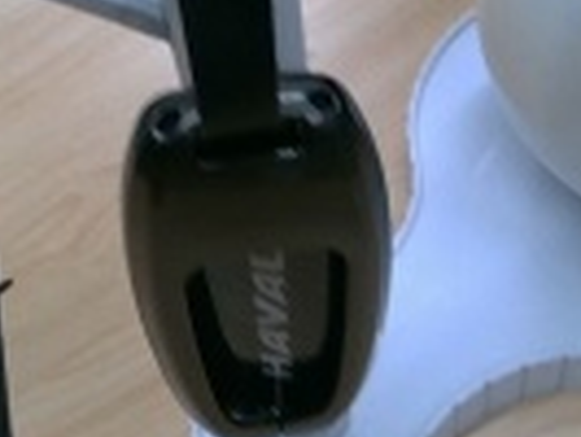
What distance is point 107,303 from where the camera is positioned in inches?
10.73

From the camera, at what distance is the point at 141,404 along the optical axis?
9.85 inches

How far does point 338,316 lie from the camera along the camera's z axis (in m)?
0.155

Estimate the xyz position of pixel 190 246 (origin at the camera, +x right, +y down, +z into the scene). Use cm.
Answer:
(-1.4, 0.4, 13.5)

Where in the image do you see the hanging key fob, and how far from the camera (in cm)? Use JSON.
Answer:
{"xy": [255, 251], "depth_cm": 13.8}

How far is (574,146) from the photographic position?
22.1 centimetres

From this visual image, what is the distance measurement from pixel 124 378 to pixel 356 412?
0.220 ft

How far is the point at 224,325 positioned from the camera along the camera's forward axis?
0.152m

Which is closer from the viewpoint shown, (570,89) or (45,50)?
(570,89)

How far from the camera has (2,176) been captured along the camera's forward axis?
30.9 centimetres

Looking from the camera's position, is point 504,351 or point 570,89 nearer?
point 570,89

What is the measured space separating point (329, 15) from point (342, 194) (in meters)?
0.226

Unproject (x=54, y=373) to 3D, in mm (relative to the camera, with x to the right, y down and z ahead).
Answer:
(-64, 42, 259)

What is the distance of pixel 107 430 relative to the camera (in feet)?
0.807

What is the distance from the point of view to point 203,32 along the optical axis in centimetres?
11.6

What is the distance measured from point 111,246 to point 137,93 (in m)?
0.068

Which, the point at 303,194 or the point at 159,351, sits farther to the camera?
the point at 159,351

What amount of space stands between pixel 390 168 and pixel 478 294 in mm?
62
